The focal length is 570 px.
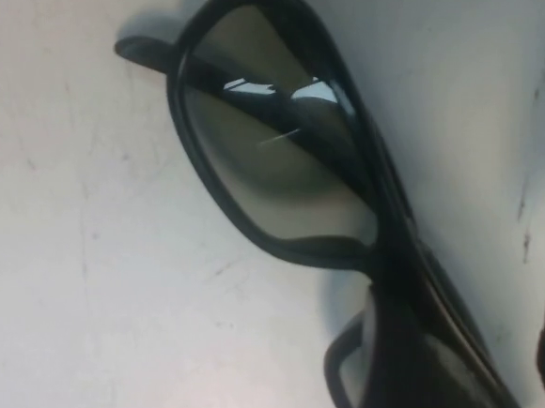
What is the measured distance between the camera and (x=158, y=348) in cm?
15.9

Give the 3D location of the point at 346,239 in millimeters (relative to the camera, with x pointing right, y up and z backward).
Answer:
(19, -9, -144)

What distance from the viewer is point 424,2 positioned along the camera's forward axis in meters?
0.133

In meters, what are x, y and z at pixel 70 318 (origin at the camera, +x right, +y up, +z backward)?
(-0.056, -0.032, -0.156)

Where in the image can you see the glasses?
[275, 174]

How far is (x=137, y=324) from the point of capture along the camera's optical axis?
156 millimetres

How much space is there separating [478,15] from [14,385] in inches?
6.15

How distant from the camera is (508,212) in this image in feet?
0.485

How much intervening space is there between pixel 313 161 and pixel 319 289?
37 mm

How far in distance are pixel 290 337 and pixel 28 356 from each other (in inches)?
2.90

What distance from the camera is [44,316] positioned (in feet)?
0.510

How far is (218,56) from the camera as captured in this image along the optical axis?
134 mm

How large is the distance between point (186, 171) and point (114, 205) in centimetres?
2.1

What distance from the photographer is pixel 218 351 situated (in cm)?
15.9

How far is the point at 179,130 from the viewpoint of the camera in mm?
141
